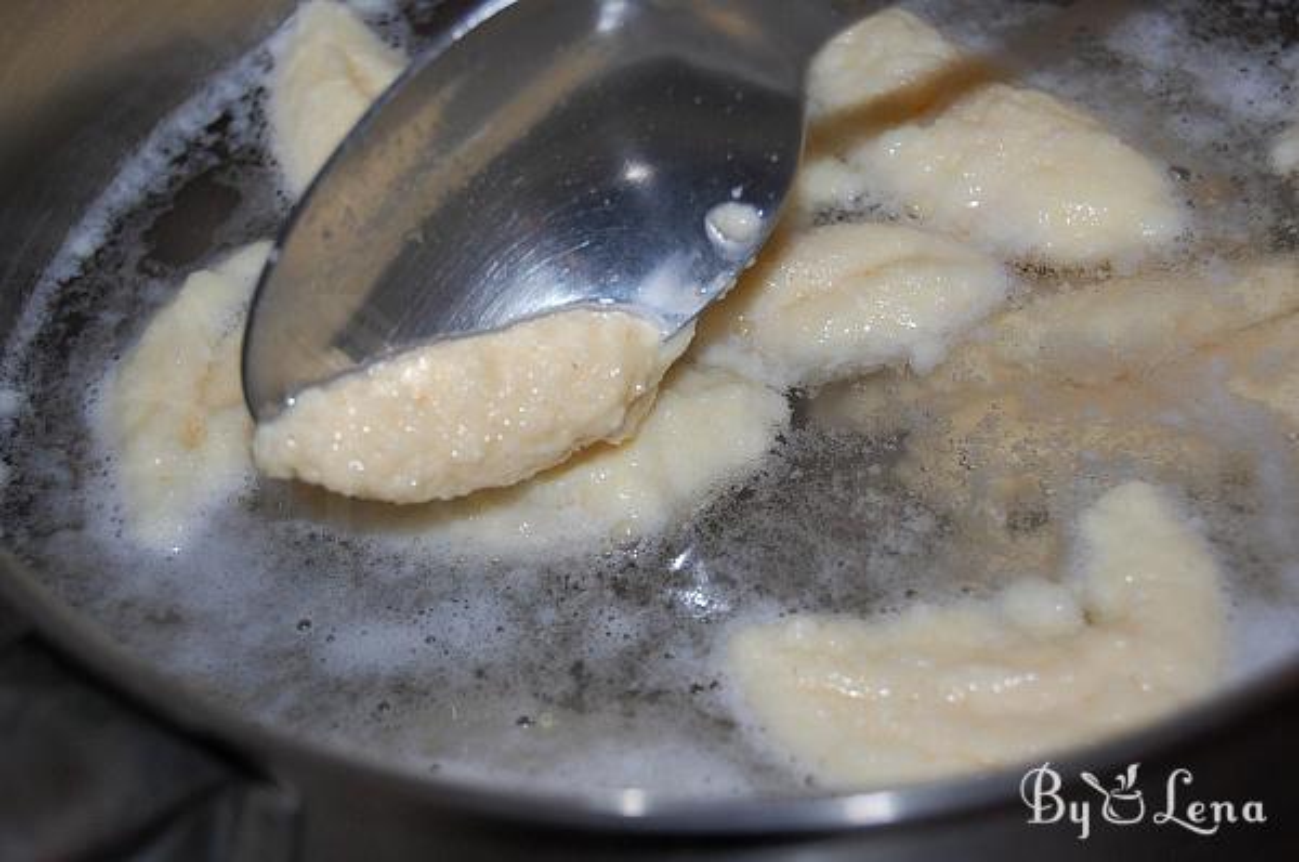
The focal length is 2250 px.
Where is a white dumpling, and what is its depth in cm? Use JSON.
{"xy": [999, 661], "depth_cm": 24.9}
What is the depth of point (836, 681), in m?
0.250
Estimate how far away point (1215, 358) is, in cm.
28.2
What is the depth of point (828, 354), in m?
0.286
